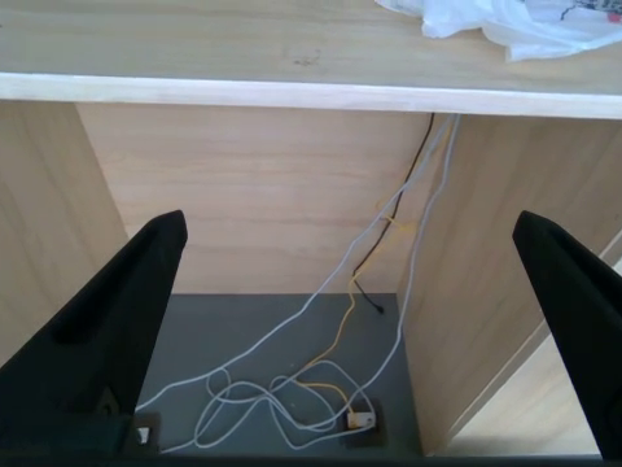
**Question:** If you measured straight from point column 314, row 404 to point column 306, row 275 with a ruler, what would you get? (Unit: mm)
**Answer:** Somewhere around 349 mm.

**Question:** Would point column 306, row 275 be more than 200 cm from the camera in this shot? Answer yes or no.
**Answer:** no

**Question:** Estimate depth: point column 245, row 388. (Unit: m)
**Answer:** About 1.146 m.

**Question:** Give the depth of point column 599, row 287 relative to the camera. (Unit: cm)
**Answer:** It's roughly 9.7 cm from the lens.

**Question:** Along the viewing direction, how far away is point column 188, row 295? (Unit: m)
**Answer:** Its depth is about 1.317 m.

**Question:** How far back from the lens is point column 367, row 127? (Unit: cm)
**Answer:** 90.8 cm or so.

